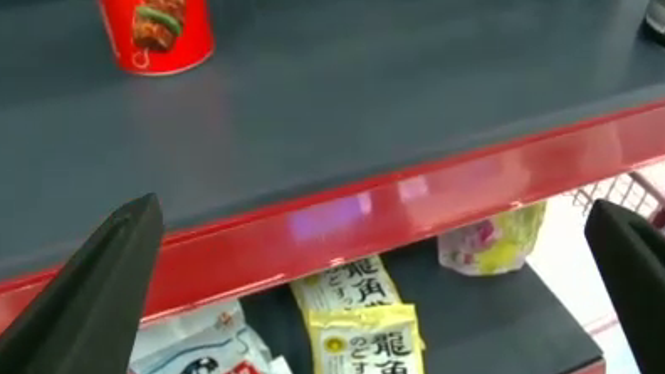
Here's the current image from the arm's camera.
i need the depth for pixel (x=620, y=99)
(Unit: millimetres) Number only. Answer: 324
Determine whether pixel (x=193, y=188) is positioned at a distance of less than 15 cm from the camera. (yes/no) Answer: no
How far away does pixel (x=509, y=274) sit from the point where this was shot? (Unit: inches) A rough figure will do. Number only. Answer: 29
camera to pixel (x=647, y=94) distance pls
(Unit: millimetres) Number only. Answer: 329
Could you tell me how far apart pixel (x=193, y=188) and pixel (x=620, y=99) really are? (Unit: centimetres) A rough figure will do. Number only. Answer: 25
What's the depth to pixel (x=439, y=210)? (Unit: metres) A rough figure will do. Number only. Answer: 0.30
